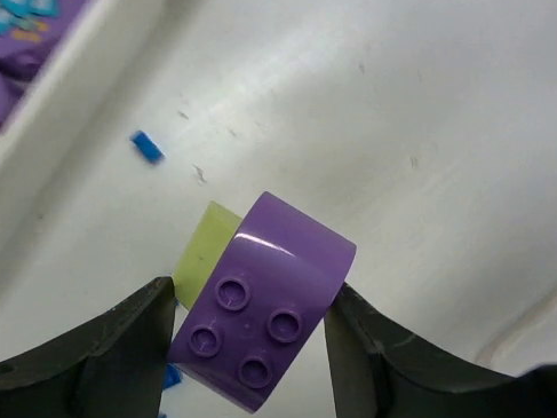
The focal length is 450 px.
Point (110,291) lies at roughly 0.236 m from the camera.
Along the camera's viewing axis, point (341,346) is 0.115 m out.
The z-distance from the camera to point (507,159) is 0.261 m.
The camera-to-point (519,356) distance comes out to 0.248 m.
